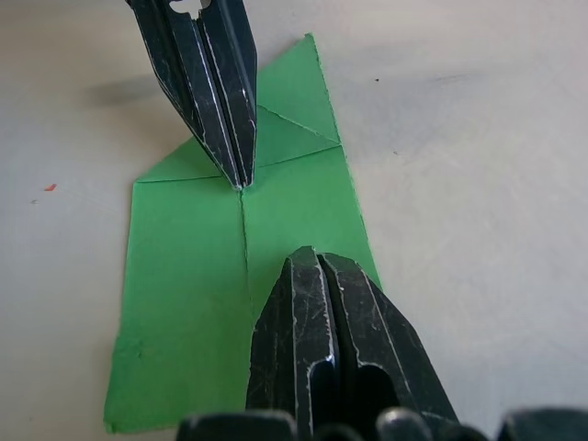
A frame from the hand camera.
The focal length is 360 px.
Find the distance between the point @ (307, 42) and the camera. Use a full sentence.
In camera coordinates, the point @ (307, 42) has a depth of 15 centimeters.
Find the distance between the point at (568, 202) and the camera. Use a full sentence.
In camera coordinates, the point at (568, 202) has a depth of 11 centimeters.
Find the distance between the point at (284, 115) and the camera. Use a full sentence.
In camera coordinates, the point at (284, 115) has a depth of 14 centimeters.
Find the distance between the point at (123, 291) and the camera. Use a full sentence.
In camera coordinates, the point at (123, 291) has a depth of 11 centimeters.
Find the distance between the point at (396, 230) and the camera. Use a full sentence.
In camera coordinates, the point at (396, 230) has a depth of 11 centimeters.
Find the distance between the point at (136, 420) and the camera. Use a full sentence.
In camera coordinates, the point at (136, 420) has a depth of 9 centimeters.
